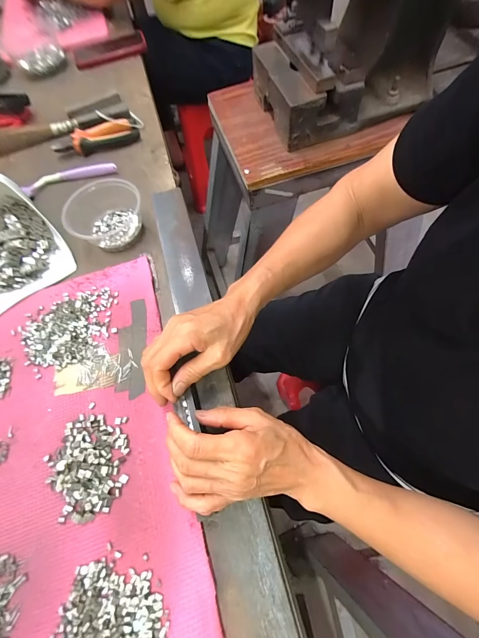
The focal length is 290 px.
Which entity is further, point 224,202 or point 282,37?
point 224,202

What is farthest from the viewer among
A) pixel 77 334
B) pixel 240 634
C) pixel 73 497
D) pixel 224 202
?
pixel 224 202

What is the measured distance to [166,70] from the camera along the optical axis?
897 millimetres

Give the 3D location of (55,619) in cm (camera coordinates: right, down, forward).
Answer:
(-15.8, 25.8, 24.5)

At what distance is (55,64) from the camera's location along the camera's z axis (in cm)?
62.8

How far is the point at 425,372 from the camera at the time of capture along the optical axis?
0.929 ft

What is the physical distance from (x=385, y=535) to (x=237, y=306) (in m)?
0.242

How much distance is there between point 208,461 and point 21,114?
29.22 inches

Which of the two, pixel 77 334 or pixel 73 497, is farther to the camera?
pixel 77 334

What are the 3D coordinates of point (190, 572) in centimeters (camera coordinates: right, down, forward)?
(-4.4, 22.4, 25.2)

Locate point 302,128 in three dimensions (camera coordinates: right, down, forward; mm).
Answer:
(109, -329, 493)

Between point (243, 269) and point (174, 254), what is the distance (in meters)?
0.291

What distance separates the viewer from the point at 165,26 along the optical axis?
2.769 feet

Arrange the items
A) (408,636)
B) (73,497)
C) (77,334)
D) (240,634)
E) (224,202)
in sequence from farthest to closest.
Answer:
(224,202), (408,636), (77,334), (73,497), (240,634)

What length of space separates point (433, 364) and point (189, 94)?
112.5 centimetres

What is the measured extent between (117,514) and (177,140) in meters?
1.444

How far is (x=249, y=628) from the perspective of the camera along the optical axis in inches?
9.53

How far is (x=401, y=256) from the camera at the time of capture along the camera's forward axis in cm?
79.9

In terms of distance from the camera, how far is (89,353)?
0.344 metres

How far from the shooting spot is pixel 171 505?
0.275 metres

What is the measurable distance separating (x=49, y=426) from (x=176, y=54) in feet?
3.620

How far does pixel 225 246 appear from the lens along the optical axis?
1072 mm

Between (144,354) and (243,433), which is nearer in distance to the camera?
(243,433)
